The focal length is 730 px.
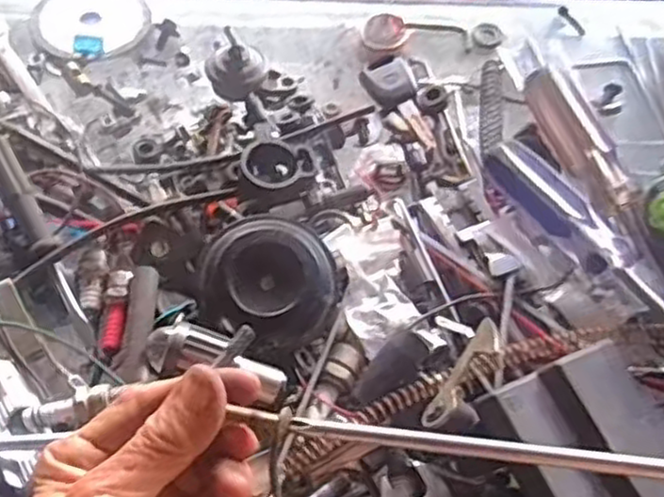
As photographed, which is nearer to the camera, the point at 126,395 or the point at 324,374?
the point at 126,395

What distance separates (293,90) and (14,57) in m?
0.175

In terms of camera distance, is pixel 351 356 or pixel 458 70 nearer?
pixel 351 356

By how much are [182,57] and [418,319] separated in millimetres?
225

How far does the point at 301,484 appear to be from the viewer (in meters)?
0.332

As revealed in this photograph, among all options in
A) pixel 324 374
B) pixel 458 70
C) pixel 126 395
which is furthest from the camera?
pixel 458 70

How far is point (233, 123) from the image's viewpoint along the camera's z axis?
44.2cm

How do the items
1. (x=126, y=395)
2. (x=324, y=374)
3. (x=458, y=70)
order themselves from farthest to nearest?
(x=458, y=70) > (x=324, y=374) > (x=126, y=395)

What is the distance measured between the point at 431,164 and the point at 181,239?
0.503 feet

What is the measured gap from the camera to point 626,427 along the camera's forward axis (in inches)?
12.78

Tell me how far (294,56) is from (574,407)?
11.39 inches

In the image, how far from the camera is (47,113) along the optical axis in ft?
1.384

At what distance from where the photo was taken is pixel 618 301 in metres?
0.396

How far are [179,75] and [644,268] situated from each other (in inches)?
11.33

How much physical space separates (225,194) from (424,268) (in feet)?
0.375

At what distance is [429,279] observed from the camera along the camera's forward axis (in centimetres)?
39.4

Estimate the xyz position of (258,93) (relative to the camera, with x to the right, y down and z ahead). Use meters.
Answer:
(-0.047, -0.091, 0.456)

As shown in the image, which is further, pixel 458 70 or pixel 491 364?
pixel 458 70

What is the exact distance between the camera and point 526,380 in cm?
32.4

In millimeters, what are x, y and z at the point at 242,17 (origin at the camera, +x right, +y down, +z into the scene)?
(-62, -150, 505)

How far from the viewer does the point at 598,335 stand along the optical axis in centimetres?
37.4

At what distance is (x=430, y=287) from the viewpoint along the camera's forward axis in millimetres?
392

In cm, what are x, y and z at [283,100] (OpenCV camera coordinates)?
(-3.2, -8.7, 45.8)
